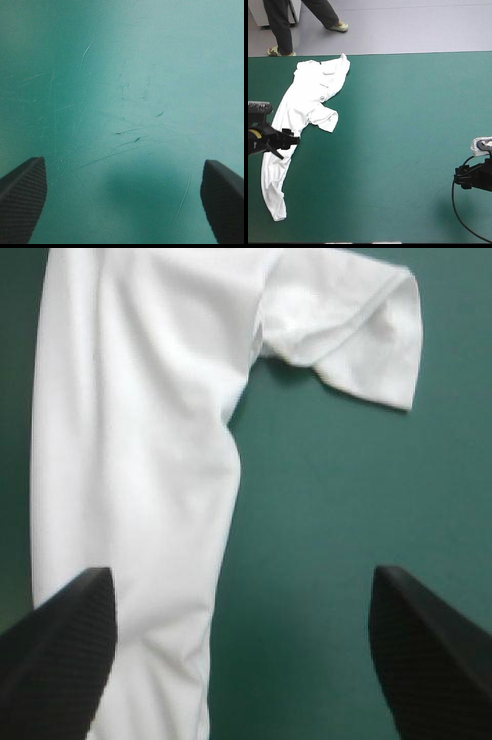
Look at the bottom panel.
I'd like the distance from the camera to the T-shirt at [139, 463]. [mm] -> Approximately 280 mm.
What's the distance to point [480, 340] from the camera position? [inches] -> Point [480, 340] sits about 12.3 in away.
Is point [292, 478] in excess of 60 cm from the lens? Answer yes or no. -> No.
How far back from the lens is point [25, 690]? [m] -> 0.076 m from the camera.
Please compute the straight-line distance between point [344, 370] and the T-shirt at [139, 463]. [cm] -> Looks like 13.3 cm.
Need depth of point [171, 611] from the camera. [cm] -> Maybe 26.2 cm.
